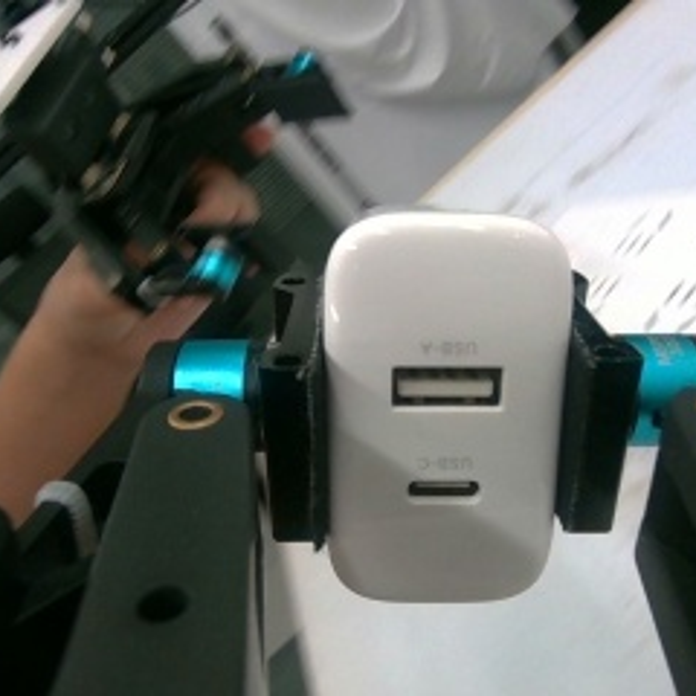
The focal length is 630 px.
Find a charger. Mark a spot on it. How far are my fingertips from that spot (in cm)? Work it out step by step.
Where the fingertips would meet: pixel (423, 384), depth ≈ 11.2 cm
Charger: pixel (448, 291), depth ≈ 8.0 cm
Forward = object depth - fingertip depth = 8.0 - 11.2 = -3.2 cm
Right of the fingertips ≈ 0.1 cm
Down from the fingertips ≈ -1.4 cm
Distance = √(forward² + right² + down²) = √((-3.2)² + 0.1² + (-1.4)²) = 3.5 cm
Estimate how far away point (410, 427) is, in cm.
8.3
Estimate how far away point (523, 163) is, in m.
0.489
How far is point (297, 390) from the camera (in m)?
0.078
